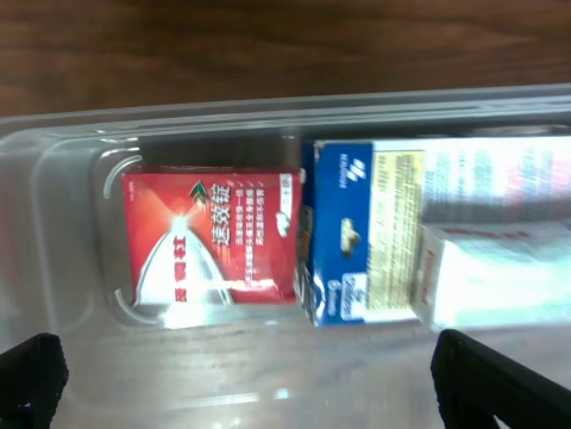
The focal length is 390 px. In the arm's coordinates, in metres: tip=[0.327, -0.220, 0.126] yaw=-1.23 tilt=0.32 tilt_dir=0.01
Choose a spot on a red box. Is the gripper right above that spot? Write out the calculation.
Red box: at (211, 221)
Spot straight below the gripper: (216, 253)
Error right in the picture ≈ -0.003 m
Error up in the picture ≈ 0.016 m
Picture right, in the arm's axes = (cos(yaw), sin(yaw)) = (cos(-1.23), sin(-1.23)) = (0.334, -0.942)
Picture up, in the arm's axes = (-sin(yaw), cos(yaw)) = (0.942, 0.334)
Move = error right · picture right + error up · picture up = -0.003 · (0.334, -0.942) + 0.016 · (0.942, 0.334) = (0.014, 0.008) m
New position = tip + move = (0.327, -0.220) + (0.014, 0.008) = (0.341, -0.212) m
Length of the move = √(0.014² + 0.008²) = 0.016 m
Lined up (within 0.02 m)? 0.016 < 0.02, so yes
